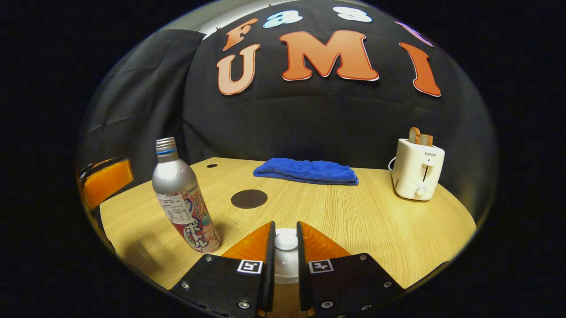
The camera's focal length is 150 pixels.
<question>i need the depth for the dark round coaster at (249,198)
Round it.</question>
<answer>0.35 m.</answer>
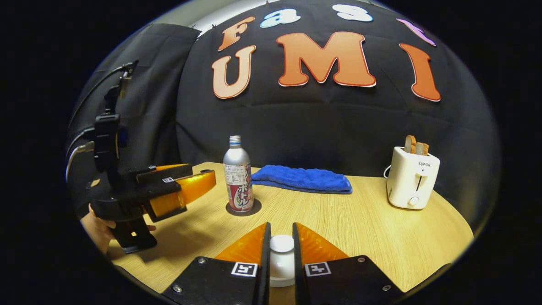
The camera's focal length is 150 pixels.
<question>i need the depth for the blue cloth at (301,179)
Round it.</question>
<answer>0.47 m.</answer>
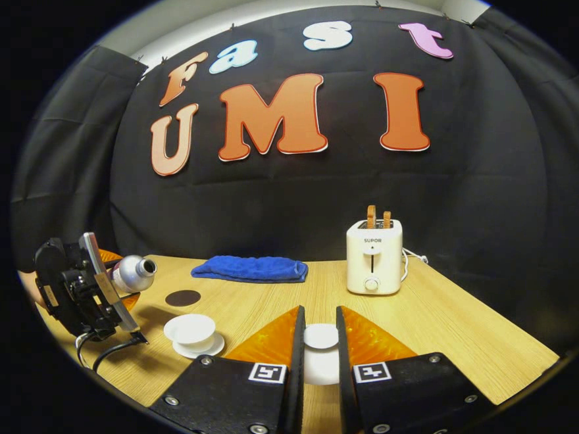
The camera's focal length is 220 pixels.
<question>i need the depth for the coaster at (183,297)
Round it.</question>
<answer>0.46 m.</answer>
